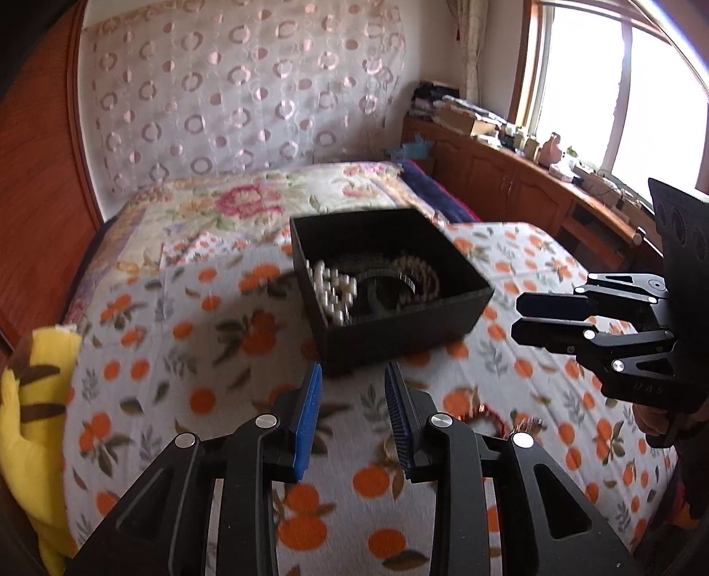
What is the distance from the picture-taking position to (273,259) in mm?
271

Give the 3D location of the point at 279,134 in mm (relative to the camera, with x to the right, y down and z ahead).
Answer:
(-531, -1199, 1633)

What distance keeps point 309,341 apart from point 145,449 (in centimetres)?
15.4

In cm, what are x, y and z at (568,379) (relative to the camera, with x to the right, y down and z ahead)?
(20.3, 7.3, 19.2)

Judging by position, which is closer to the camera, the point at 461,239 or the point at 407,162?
the point at 461,239

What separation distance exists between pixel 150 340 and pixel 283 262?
6.01 inches

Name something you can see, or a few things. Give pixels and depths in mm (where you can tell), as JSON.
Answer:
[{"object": "black open box", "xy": [398, 336], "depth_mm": 176}, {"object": "yellow plush toy", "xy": [27, 398]}, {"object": "red bracelet", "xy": [485, 411]}, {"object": "white pearl necklace", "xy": [333, 287]}]

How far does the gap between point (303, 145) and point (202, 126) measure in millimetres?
774

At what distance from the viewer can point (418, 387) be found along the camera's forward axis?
0.608 feet

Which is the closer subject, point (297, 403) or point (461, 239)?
point (297, 403)

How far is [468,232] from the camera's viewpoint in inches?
13.63

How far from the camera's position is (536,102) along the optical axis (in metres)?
1.21

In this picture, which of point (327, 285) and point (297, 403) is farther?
point (327, 285)

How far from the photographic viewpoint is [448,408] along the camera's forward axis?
6.87 inches

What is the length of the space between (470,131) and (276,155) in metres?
1.36

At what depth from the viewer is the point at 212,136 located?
1.43m

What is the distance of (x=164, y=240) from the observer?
0.71 metres

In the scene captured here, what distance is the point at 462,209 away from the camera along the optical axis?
1.02m
